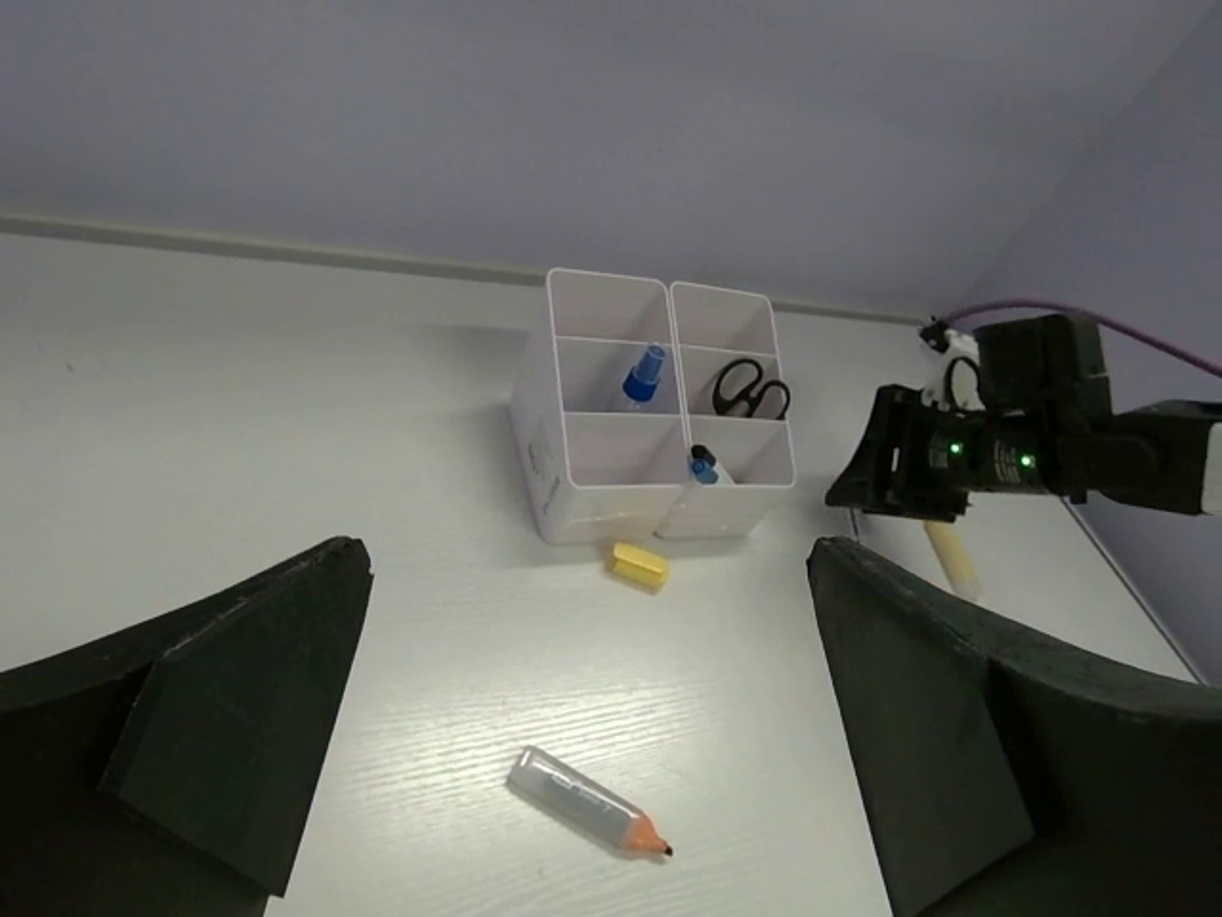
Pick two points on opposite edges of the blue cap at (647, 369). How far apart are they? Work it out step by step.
Actual size ≈ 4.1 cm
Edge pixels: (632, 400), (659, 347)
Size in pixels = sqrt((659 - 632)^2 + (400 - 347)^2) = 59 px
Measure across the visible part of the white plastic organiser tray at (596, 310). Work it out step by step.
Actual size ≈ 18.7 cm
Edge pixels: (646, 279), (656, 531)
Size in pixels = sqrt((656 - 646)^2 + (531 - 279)^2) = 252 px
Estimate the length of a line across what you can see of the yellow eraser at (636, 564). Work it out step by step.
Actual size ≈ 4.2 cm
Edge pixels: (611, 555), (667, 576)
Size in pixels = sqrt((667 - 611)^2 + (576 - 555)^2) = 60 px
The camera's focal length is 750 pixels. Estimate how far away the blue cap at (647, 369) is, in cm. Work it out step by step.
Distance from the camera = focal length * actual size / size in pixels = 750 * 4.1 / 59 = 52.1 cm
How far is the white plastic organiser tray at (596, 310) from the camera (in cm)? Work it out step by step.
Distance from the camera = focal length * actual size / size in pixels = 750 * 18.7 / 252 = 55.7 cm
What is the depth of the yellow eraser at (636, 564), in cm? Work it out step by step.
Distance from the camera = focal length * actual size / size in pixels = 750 * 4.2 / 60 = 52.5 cm
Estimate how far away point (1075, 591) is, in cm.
72.0
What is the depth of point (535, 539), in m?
0.531
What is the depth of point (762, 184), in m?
0.744
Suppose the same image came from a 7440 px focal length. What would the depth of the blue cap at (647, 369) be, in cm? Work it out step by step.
Distance from the camera = focal length * actual size / size in pixels = 7440 * 4.1 / 59 = 517.0 cm
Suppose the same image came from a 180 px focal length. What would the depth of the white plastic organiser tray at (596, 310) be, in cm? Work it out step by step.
Distance from the camera = focal length * actual size / size in pixels = 180 * 18.7 / 252 = 13.4 cm
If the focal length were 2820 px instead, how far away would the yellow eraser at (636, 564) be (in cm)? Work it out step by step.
Distance from the camera = focal length * actual size / size in pixels = 2820 * 4.2 / 60 = 197.4 cm
